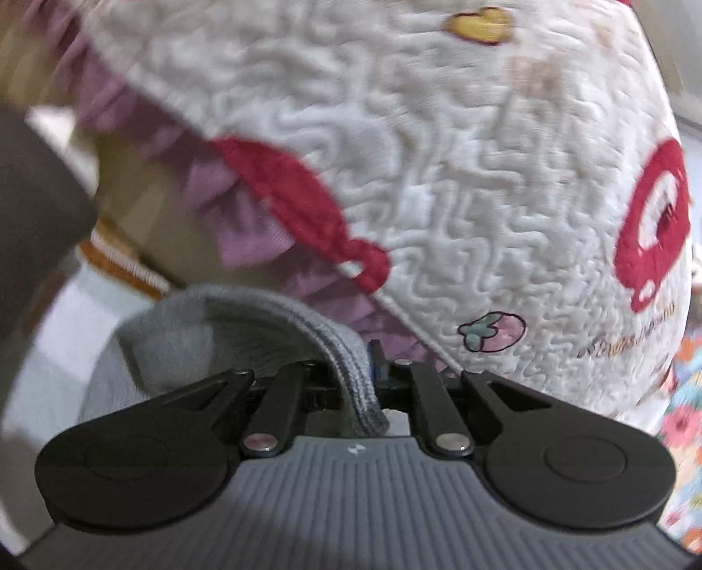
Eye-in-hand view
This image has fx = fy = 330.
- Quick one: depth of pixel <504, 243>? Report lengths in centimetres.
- 25.6 cm.
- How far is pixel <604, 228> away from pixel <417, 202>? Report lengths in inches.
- 8.0 in.
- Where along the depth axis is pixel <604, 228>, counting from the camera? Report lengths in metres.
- 0.253 m.
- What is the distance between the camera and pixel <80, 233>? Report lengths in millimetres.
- 151 mm.
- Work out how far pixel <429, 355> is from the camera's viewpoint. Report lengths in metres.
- 0.334 m.
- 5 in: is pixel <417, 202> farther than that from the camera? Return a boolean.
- True
